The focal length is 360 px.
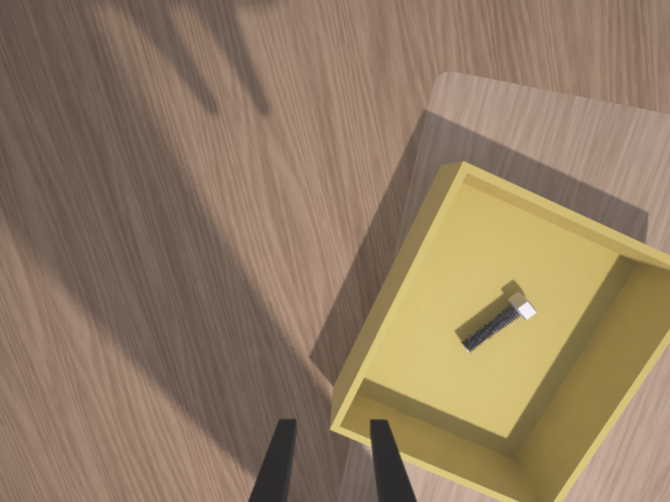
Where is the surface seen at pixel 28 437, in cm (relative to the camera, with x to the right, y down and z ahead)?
(-27.3, 16.6, 31.9)

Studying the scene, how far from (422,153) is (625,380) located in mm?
204

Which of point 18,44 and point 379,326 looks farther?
point 18,44

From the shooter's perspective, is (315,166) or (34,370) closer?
(315,166)

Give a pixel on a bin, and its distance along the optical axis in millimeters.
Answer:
[527, 371], 285 millimeters

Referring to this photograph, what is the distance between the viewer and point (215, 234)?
0.278 meters

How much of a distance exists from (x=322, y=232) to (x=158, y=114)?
0.486ft

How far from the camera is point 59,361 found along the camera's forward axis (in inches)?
11.96

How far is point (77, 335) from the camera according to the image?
11.76 inches

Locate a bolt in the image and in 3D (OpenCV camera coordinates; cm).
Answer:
[502, 321], at (12.3, 5.2, 26.5)

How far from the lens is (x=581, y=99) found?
9.84 inches

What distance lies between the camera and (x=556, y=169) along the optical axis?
0.259 meters

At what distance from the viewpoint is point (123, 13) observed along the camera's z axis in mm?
251

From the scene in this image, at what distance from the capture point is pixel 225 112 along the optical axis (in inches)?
10.28

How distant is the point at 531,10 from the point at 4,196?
410 mm

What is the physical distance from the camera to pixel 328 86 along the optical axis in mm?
255

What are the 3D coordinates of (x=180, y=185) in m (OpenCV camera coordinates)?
(-0.118, -0.050, 0.272)

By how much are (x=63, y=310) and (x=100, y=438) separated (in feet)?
0.393

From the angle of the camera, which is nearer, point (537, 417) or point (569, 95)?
point (569, 95)
